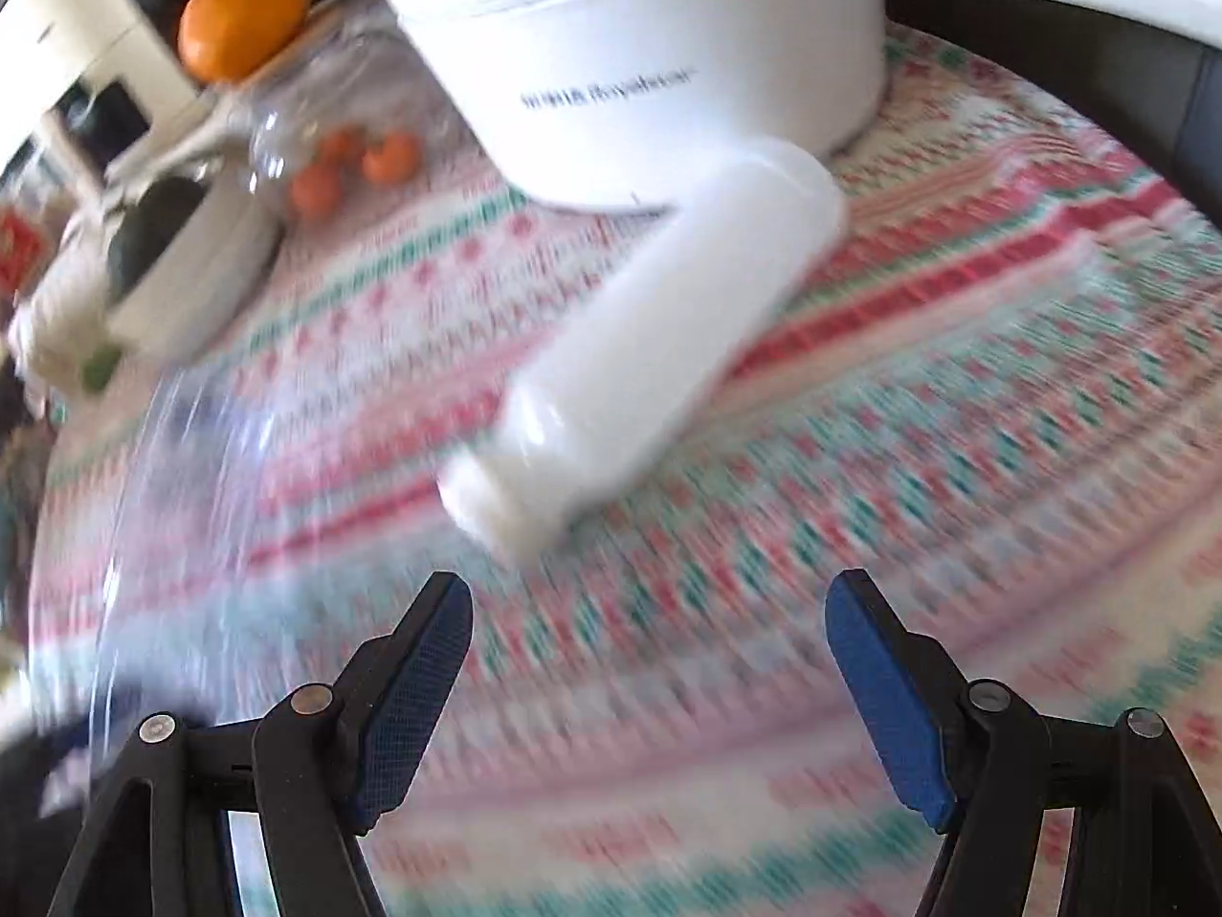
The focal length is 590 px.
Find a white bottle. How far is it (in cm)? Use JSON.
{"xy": [590, 412], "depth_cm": 17.1}
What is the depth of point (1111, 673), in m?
0.12
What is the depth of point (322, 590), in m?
0.21
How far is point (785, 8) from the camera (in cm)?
16.1
